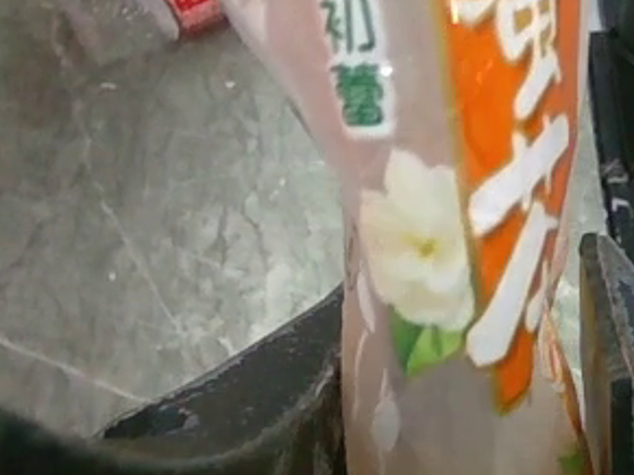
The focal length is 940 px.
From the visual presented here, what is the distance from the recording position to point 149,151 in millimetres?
546

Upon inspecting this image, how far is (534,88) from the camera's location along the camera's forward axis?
0.070m

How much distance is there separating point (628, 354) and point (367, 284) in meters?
0.029

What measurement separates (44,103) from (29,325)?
14.1 cm

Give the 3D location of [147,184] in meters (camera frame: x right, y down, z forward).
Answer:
(-0.086, -0.030, 0.533)

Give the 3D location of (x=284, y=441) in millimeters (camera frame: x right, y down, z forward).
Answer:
(-2, 15, 77)

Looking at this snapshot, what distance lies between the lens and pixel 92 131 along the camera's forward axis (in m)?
0.557

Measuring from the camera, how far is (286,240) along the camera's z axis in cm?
50.5

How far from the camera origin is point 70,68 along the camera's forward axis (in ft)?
1.921

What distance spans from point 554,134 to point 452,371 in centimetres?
2.1

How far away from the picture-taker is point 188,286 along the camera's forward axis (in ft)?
1.625

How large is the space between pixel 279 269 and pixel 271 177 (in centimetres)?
5.8

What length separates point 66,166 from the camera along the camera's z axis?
1.784ft

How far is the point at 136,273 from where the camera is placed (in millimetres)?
503

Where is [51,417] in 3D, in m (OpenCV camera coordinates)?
(-0.112, 0.078, 0.465)

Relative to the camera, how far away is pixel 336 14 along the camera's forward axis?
65 millimetres
